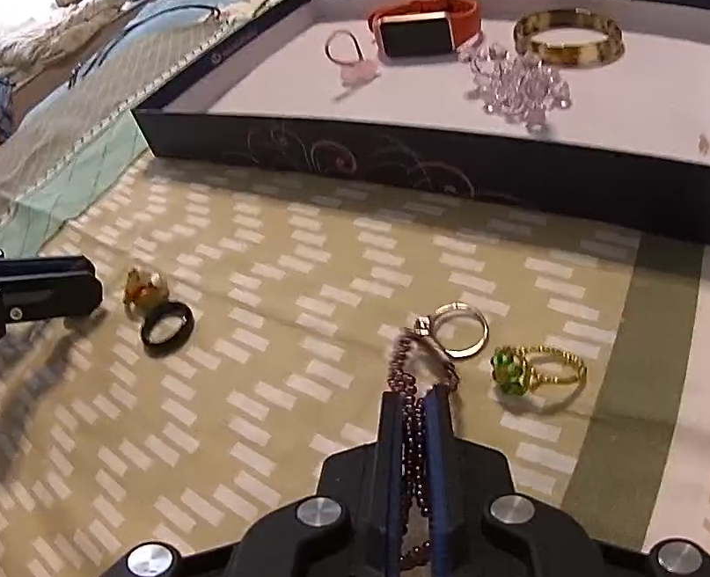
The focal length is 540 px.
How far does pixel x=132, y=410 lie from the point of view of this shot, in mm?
Roughly 176mm
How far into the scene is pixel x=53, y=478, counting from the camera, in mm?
Roughly 163mm
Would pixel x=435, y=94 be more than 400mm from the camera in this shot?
No
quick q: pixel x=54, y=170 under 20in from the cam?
Yes
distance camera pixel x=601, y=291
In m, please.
Roughly 0.156m
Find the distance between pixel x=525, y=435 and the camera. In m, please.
Roughly 0.133m
